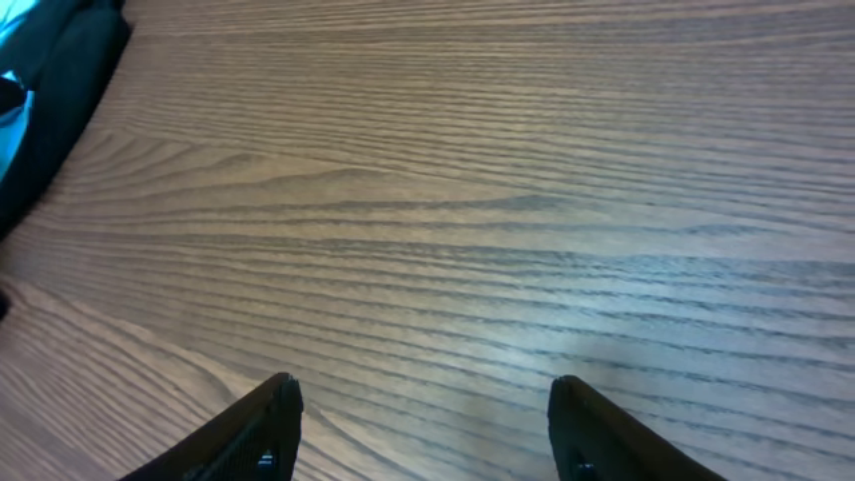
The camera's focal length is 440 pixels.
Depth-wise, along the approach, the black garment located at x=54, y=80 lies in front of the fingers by 302mm.
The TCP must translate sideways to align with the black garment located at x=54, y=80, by 307mm to the left.
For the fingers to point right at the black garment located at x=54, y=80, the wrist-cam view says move up.
